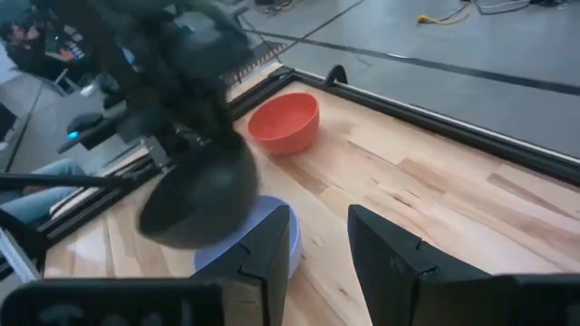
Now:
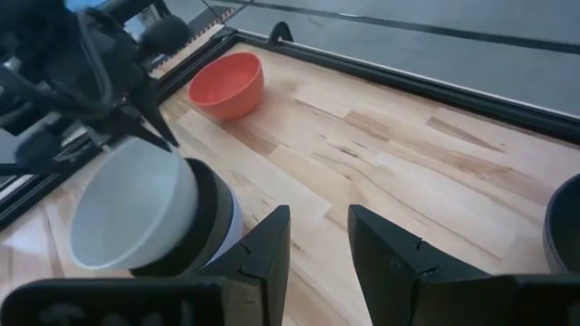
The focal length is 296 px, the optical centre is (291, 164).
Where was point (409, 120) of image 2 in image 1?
[467, 174]
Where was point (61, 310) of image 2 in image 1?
on the gripper
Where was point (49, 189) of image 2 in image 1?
[112, 202]
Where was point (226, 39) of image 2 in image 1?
[283, 77]
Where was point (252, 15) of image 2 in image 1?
[303, 52]
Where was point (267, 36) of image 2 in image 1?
[324, 78]
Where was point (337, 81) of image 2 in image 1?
[392, 126]
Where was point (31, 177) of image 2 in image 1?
[98, 189]
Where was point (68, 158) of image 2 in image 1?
[131, 176]
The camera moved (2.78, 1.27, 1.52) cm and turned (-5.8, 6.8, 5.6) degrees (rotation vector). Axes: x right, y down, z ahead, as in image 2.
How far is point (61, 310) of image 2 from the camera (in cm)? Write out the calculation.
Same point in image 1: it moves with the camera, so can't triangulate
Depth by eye ≈ 3.6 cm
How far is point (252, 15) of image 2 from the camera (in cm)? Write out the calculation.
Same point in image 1: (303, 52)
Lens distortion: small
Without the rotation = (303, 52) rotated by (5.8, -6.8, -5.6) degrees = (255, 17)
Disparity in x = 255 - 252 = 3 px, too small to triangulate
Depth by eye ≈ 298.0 cm
